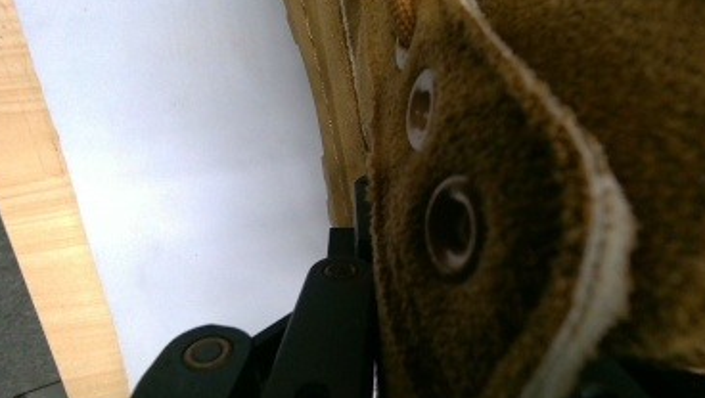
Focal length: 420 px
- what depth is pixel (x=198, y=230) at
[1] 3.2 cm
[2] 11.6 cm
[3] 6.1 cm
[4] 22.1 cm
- 4
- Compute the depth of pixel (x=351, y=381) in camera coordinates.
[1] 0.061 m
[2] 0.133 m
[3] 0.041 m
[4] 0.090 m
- 1
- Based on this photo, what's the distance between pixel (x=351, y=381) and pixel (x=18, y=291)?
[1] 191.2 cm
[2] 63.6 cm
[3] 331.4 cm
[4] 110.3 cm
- 4
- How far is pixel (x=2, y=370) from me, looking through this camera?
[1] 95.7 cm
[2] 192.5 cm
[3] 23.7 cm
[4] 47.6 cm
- 1
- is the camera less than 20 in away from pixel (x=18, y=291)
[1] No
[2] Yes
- 1
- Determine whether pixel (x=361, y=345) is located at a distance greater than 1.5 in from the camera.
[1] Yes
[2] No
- 1
